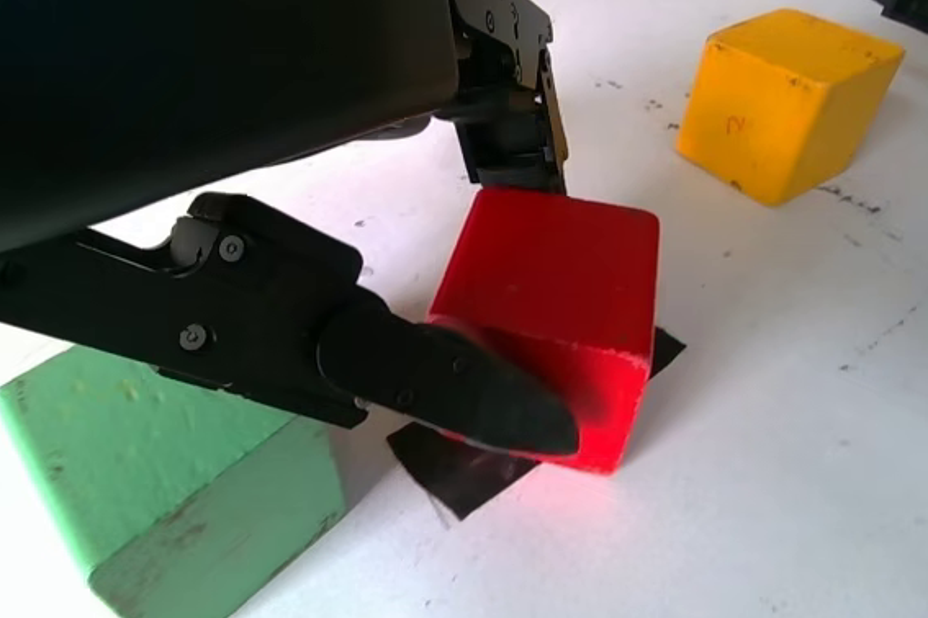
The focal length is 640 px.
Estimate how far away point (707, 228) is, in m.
0.213
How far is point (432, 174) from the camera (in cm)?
23.2
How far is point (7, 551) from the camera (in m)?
0.147
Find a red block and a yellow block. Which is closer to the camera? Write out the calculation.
Red block: pixel (547, 282), depth ≈ 13.7 cm
Yellow block: pixel (791, 84), depth ≈ 19.3 cm
Compare the depths: 13.7 < 19.3
Closer to the camera: red block
